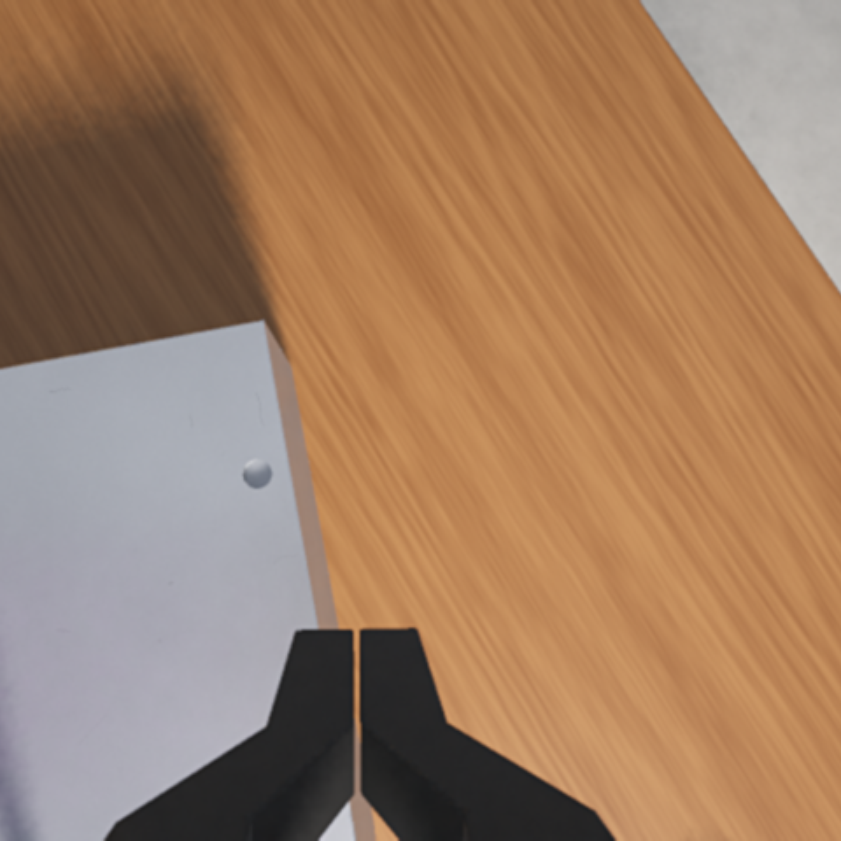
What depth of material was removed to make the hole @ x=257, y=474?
Approx. 3 mm
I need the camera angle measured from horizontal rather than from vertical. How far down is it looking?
Approx. 83°
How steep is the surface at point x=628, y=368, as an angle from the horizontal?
Approx. 0°
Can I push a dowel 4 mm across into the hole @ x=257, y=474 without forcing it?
Yes
